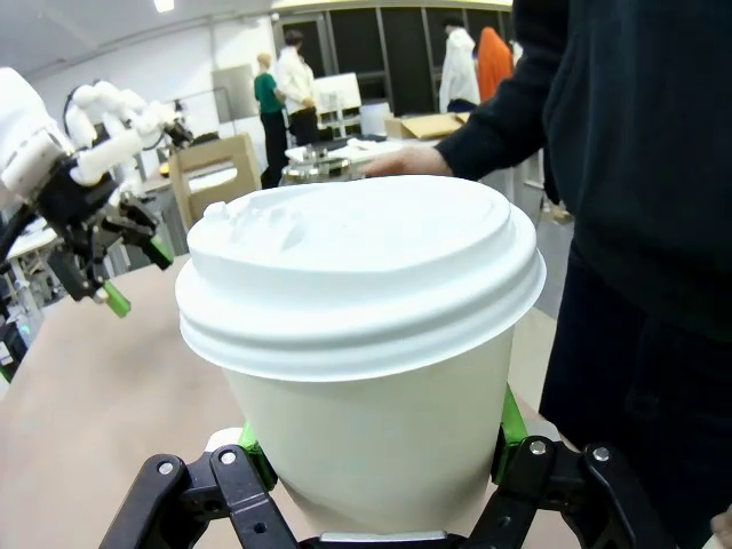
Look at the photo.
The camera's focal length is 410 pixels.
Query: whether the spot at (286,16) is farther from the viewer than the spot at (291,56)
Result: yes
Query: How long would a straight line from the spot at (286,16) to the spot at (212,45) be? [m]
Result: 1.15
Query: Which is closest to the camera between the spot at (279,301) and the spot at (135,81)?
Result: spot at (279,301)
Query: Depth estimate for the spot at (212,45), please. [m]
Result: 5.04
Query: Between the spot at (486,284) and the spot at (339,77), which is nearer the lens?
Result: spot at (486,284)
